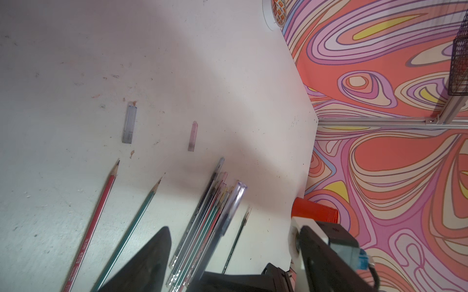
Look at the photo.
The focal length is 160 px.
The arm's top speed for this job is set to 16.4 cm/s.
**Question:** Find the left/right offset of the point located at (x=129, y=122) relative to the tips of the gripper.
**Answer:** I'd say 0.138 metres left.

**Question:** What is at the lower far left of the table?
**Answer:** It is a red pencil.

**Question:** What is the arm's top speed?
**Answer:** The arm's top speed is 16.4 cm/s.

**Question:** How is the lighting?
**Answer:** Dim and uneven

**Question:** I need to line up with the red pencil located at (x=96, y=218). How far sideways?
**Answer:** Approximately 0.166 metres left.

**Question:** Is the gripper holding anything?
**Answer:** Can't tell for sure

